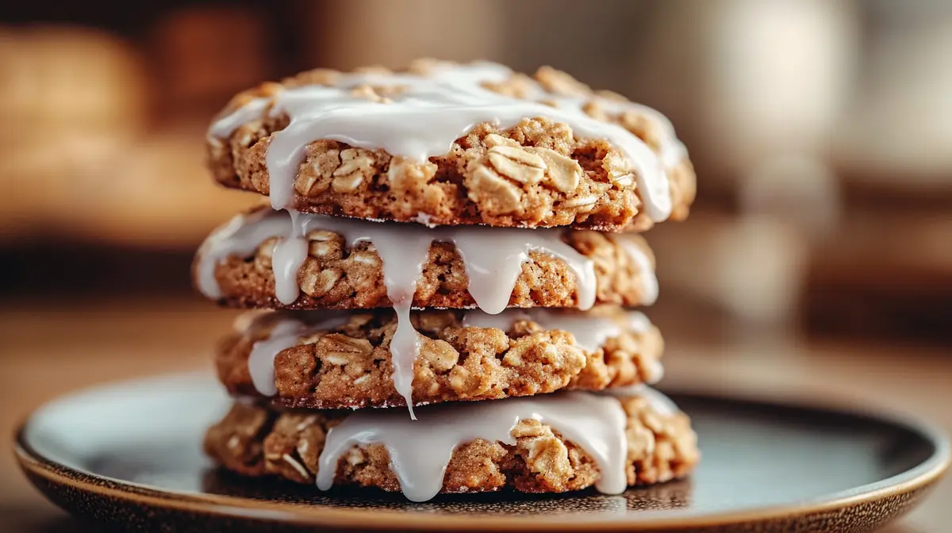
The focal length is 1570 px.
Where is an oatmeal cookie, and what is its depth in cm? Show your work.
Pixel: (467, 463)
Edge pixels: (205, 448), (696, 452)
Apparent size = sqrt((696 - 205)**2 + (452 - 448)**2) = 491 px
Physical size ~ 7.9 cm
Depth = focal length * physical size / apparent size = 1570 * 7.9 / 491 = 25.3 cm
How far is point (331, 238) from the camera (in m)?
0.244
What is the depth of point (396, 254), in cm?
24.0
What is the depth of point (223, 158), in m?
0.259
